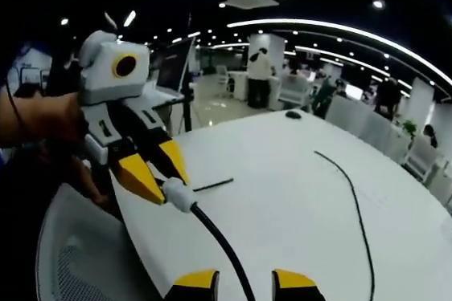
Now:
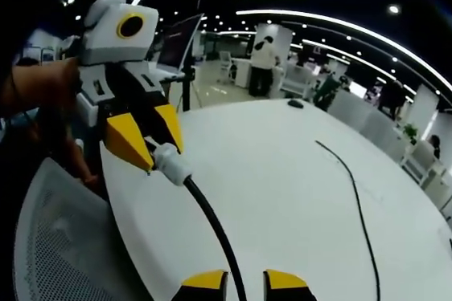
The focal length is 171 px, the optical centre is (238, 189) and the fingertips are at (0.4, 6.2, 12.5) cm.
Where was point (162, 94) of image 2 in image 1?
[163, 129]
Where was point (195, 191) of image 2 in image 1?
[201, 215]
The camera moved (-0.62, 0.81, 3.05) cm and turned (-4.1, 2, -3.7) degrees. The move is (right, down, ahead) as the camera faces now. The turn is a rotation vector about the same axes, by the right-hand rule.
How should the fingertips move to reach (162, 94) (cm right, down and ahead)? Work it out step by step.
In image 1: (163, 129)
Lens distortion: too large to triangulate
Estimated depth ≈ 13.1 cm
Right of the camera ≈ -7.2 cm
Down from the camera ≈ -9.0 cm
Offset = (right, down, depth) − fingertips = (-7.2, -9.0, 13.1) − (0.4, 6.2, 12.5) = (-7.6, -15.2, 0.6) cm
Between the fingers? no
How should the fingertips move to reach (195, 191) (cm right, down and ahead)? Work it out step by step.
In image 1: (201, 215)
Lens distortion: small
With the camera's turn undone = (201, 215) rotated by (4.1, -2, 3.7) degrees = (194, 200)
Disparity in y = 200 − 191 = 9 px, too small to triangulate
Estimated depth ≈ 10.7 cm
Right of the camera = (x − centre x) × depth ÷ focal length = (195 − 238) × 10.7 ÷ 171 = -2.7 cm
Down from the camera = (y − centre y) × depth ÷ focal length = (191 − 189) × 10.7 ÷ 171 = 0.1 cm
Offset = (right, down, depth) − fingertips = (-2.7, 0.1, 10.7) − (0.4, 6.2, 12.5) = (-3.1, -6.1, -1.8) cm
Between the fingers? no
